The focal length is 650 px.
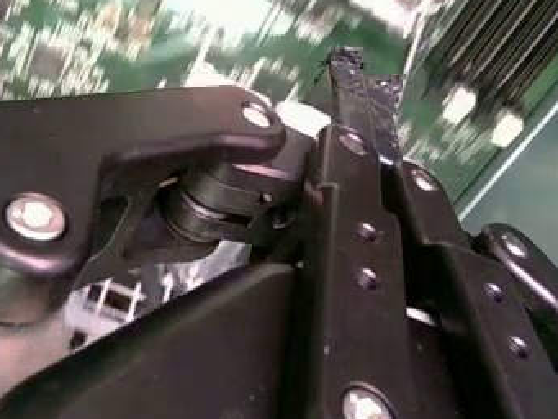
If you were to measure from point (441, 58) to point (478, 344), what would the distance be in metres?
0.155

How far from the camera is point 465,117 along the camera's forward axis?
23.6 cm

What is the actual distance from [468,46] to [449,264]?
0.140 meters

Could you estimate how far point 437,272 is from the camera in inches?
3.96

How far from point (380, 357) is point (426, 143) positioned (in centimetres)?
18.3

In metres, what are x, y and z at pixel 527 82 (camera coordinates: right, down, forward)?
(0.088, -0.045, 0.224)

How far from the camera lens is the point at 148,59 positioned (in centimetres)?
22.6

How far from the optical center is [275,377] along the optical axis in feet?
0.241

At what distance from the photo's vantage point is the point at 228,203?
0.113 m

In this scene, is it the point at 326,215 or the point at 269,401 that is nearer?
the point at 269,401

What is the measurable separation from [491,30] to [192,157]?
5.82 inches

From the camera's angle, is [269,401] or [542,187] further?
[542,187]

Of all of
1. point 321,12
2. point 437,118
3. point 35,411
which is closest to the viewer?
point 35,411

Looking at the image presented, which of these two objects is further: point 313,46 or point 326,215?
point 313,46

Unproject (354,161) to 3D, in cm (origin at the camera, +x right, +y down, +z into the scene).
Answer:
(1.3, -0.9, 11.6)

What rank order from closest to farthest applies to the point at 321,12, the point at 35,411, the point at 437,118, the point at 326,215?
the point at 35,411 < the point at 326,215 < the point at 321,12 < the point at 437,118

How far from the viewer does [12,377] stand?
0.068 meters

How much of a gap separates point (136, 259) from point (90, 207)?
0.028 meters

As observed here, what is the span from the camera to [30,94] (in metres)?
0.235

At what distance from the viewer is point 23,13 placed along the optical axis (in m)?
0.216

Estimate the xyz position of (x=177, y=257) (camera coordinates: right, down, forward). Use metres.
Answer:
(-0.017, 0.008, 0.112)

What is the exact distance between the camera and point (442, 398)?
3.23 inches
